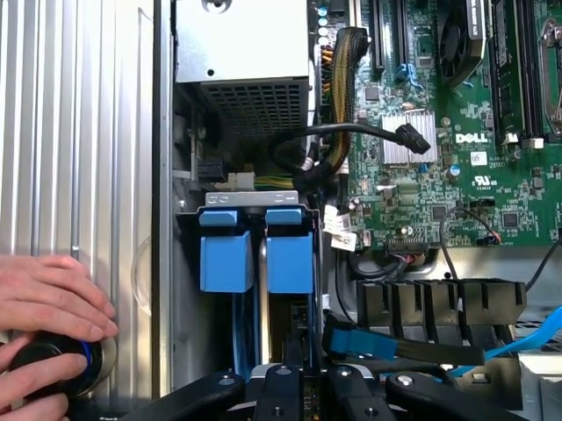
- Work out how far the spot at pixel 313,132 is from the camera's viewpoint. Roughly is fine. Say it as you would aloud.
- Twenty-three centimetres.
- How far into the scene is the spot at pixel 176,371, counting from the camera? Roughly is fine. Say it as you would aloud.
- Sixteen centimetres.
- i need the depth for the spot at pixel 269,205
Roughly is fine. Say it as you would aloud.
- Seventeen centimetres.
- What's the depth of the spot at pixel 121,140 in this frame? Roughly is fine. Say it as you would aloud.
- Thirty-five centimetres.
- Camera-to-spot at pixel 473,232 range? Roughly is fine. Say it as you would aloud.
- Twenty-nine centimetres.
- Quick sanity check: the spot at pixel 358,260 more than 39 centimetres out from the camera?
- Nope.
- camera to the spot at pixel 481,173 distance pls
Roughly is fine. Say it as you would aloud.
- Thirty centimetres.
